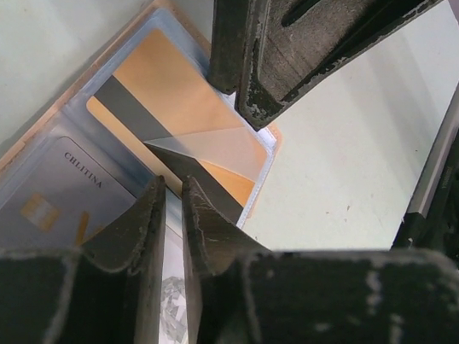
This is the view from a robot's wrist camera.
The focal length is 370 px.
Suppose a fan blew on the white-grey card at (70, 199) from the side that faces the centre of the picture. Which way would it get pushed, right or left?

left

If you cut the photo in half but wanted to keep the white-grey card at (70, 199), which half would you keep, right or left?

left

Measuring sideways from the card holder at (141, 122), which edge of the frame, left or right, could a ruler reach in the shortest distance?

left

